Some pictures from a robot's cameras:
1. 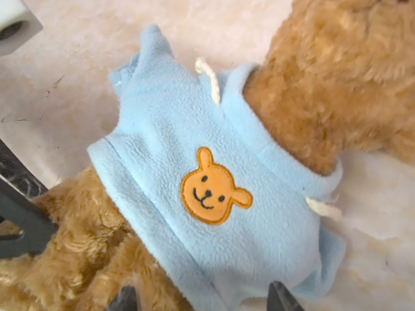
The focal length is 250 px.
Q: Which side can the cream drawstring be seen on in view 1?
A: right
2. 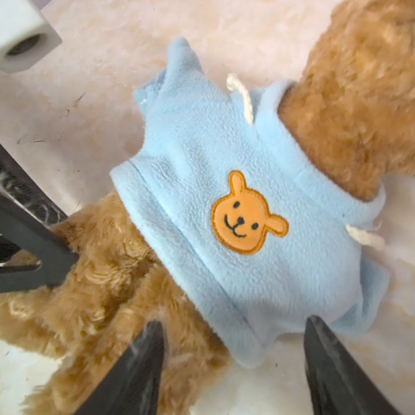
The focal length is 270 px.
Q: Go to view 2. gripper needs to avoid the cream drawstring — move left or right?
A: left
